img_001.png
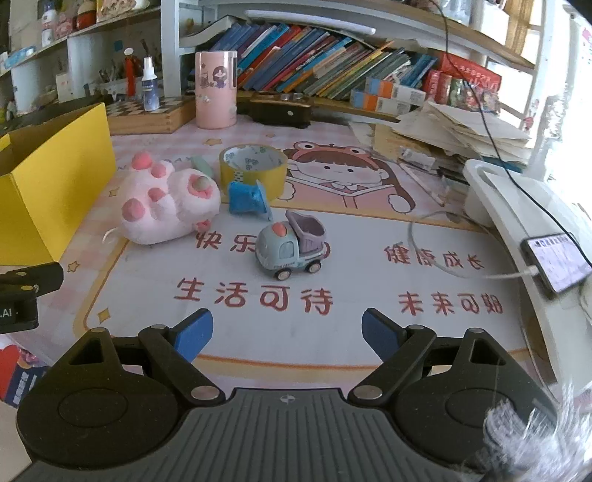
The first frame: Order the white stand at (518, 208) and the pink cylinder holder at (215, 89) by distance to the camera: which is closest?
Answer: white stand
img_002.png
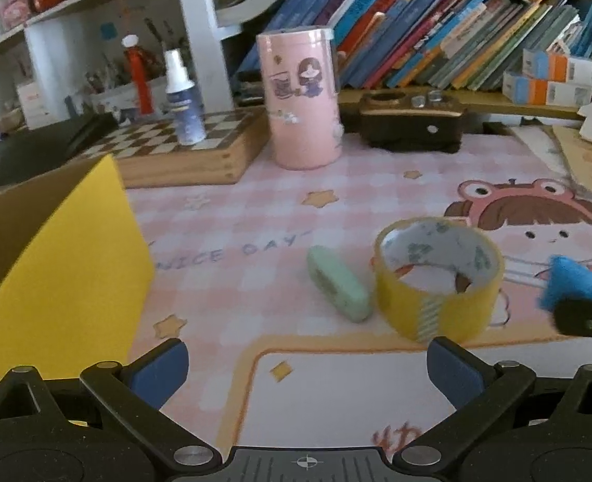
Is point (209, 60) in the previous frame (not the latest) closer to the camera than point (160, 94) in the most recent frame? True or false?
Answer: true
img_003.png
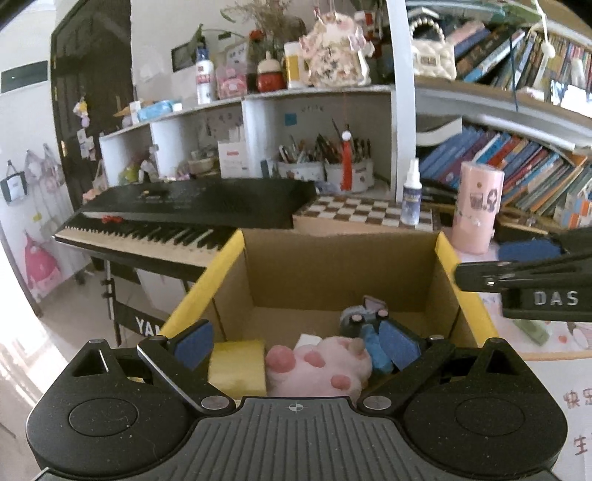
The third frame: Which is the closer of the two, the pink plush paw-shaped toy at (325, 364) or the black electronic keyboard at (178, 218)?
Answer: pink plush paw-shaped toy
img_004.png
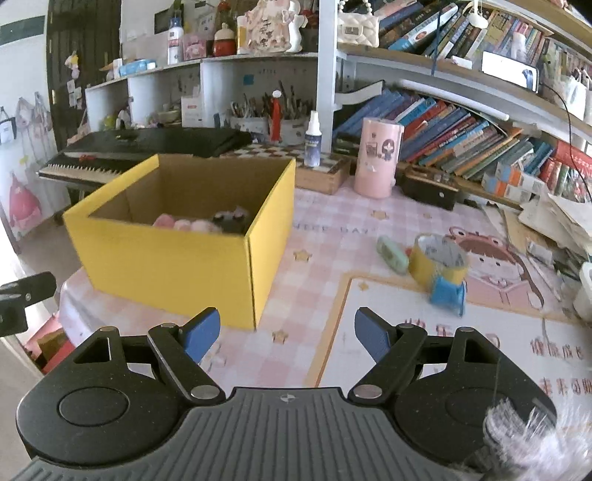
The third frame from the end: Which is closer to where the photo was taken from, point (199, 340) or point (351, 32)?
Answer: point (199, 340)
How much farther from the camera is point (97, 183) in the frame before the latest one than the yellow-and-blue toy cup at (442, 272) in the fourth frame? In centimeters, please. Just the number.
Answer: 103.6
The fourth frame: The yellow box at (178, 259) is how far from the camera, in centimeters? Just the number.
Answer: 23.4
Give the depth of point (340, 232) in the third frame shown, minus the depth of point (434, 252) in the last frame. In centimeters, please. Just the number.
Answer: 13.0
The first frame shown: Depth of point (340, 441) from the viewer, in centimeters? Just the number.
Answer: 4.2
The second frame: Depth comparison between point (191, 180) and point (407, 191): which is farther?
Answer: point (191, 180)
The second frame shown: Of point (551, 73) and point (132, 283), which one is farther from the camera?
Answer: point (551, 73)
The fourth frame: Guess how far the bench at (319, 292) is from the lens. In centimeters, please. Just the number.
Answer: 32.7
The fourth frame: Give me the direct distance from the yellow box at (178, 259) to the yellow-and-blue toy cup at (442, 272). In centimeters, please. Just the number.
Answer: 30.3
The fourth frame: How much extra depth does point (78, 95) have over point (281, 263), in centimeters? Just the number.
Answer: 91.1
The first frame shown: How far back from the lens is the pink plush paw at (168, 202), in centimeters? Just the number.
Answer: 22.6
